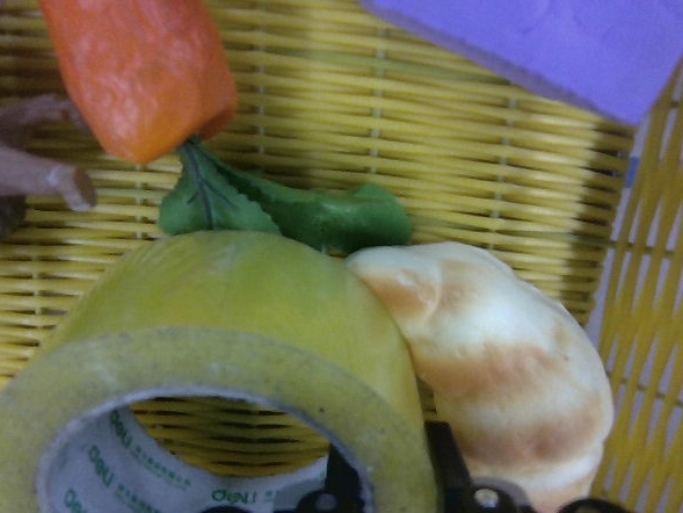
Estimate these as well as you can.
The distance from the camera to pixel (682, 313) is 15.5 centimetres.
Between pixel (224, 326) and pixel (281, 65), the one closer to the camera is pixel (224, 326).
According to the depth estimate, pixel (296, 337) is 11.1 centimetres from the camera.
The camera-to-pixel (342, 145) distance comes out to 16.2 centimetres.
